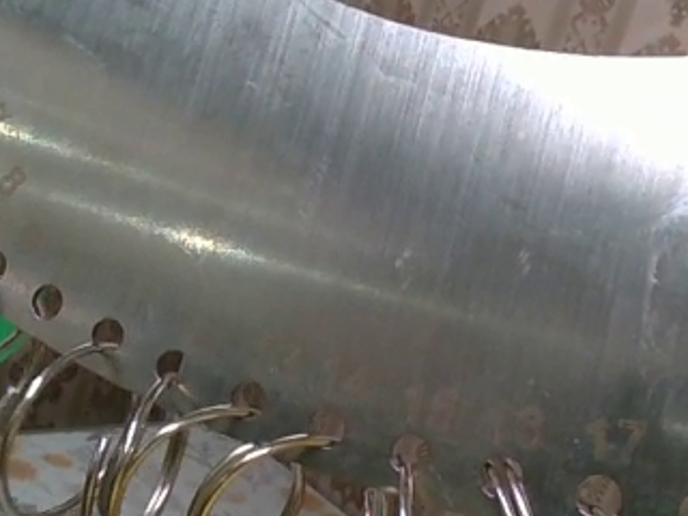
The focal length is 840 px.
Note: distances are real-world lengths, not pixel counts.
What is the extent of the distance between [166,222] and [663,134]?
2.18 inches

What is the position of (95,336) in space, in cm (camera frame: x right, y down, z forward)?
(-2.9, 0.9, 10.0)

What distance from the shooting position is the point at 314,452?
0.090m

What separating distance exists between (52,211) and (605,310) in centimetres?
6.6

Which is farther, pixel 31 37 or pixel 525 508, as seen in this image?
pixel 31 37

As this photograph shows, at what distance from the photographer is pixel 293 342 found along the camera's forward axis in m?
0.092

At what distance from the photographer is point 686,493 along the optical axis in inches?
3.03

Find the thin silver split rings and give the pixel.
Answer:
[198,495]

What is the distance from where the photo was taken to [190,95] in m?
0.101

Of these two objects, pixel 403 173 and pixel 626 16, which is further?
pixel 626 16

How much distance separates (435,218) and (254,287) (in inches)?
0.85

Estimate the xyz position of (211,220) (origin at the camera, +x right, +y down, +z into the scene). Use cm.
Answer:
(-1.5, -0.4, 9.7)

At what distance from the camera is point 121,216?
10.1cm

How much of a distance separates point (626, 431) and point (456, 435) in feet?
0.055

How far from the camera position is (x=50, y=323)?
0.332 ft

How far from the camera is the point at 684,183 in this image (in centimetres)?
8.2

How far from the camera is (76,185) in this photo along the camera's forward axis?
10.3cm

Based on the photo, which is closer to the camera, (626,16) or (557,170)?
(557,170)
